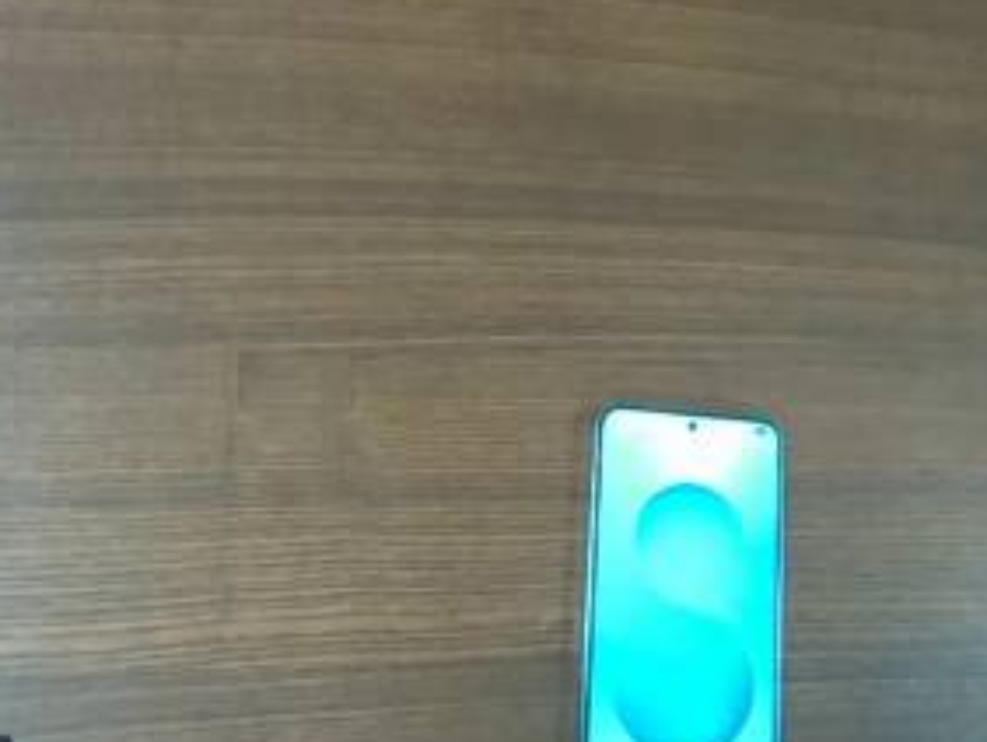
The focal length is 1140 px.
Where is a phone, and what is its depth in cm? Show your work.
Pixel: (687, 488)
Edge pixels: (587, 622), (779, 625)
Span in pixels = sqrt((779 - 587)^2 + (625 - 622)^2) = 192 px
True span: about 7.0 cm
Depth = focal length * true span / span in pixels = 1140 * 7.0 / 192 = 41.6 cm
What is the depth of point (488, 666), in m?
0.38
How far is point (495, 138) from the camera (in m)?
0.42
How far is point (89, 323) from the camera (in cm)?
36.7
